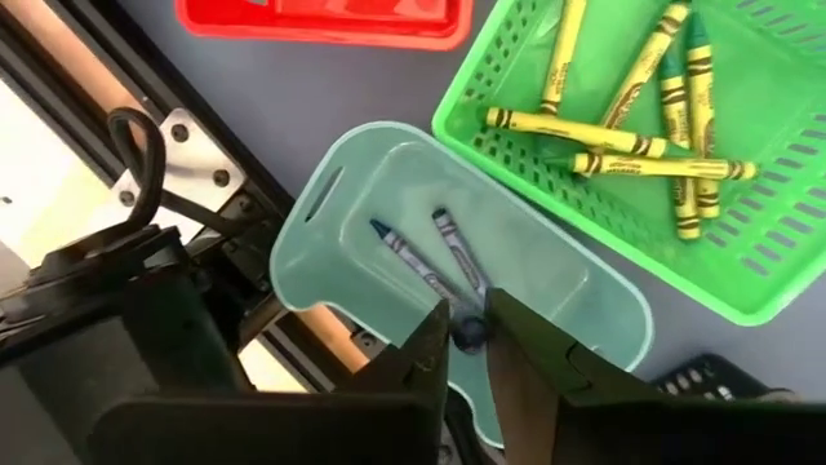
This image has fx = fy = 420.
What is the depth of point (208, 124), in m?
0.221
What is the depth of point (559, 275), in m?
0.229
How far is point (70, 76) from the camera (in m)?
0.235
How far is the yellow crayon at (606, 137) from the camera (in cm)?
19.4
